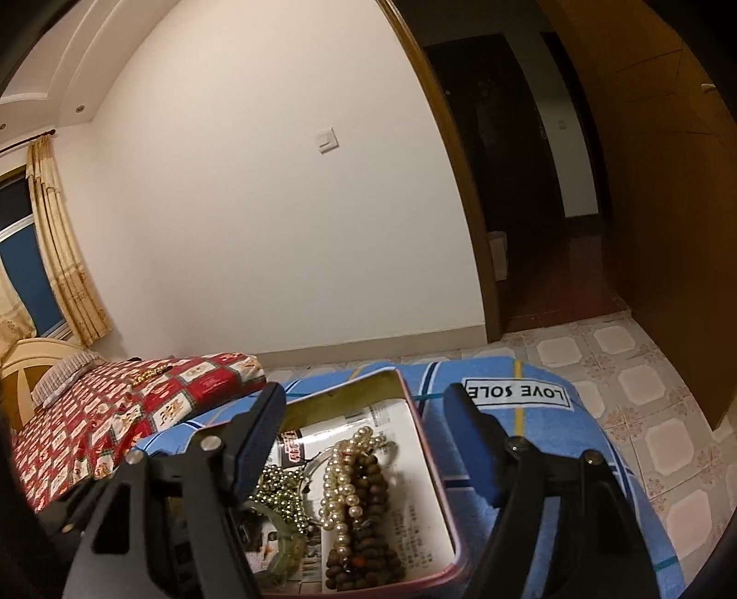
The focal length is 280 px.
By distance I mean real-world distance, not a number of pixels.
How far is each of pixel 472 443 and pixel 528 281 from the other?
1835mm

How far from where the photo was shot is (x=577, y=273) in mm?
1427

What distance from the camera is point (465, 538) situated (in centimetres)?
11.0

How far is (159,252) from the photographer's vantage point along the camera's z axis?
5.000ft

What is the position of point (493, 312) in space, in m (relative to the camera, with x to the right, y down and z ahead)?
(0.592, -0.014, 1.158)

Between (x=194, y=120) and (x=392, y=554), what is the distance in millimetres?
1730

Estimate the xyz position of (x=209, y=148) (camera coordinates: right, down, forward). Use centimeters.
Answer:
(-76.3, -84.9, 110.2)

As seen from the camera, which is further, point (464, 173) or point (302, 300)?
point (302, 300)

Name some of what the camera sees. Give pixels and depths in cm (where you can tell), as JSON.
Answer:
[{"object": "pearl strand", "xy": [343, 466]}, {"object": "green bangle", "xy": [281, 553]}, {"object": "red patterned bed", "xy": [115, 415]}, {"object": "gold-green bead strand", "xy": [277, 489]}, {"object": "brown wooden bead strand", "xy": [369, 544]}, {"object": "open metal tin", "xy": [419, 491], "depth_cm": 14.6}]

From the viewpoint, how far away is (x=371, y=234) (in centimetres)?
113.6

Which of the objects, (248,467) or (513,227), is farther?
(513,227)

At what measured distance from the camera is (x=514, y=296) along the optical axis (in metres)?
1.483

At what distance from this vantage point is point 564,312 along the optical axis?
1155 mm

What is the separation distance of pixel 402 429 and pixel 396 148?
1037mm

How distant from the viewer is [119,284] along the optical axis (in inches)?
64.98

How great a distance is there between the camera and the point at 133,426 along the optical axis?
337 millimetres

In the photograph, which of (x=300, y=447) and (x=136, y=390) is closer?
(x=300, y=447)
